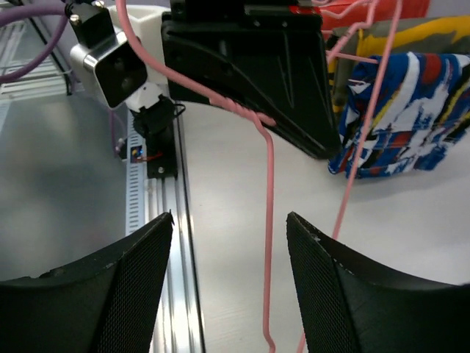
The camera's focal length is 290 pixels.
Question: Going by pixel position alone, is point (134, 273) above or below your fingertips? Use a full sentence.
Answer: In the image, point (134, 273) is below the fingertips.

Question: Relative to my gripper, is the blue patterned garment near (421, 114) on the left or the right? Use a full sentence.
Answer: In this image, the blue patterned garment near (421, 114) sits on the gripper's right.

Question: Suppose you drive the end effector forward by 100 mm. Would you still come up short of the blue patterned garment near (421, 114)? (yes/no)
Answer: yes

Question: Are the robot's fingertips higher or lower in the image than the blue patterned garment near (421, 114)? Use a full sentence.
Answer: The robot's fingertips are lower in the image.

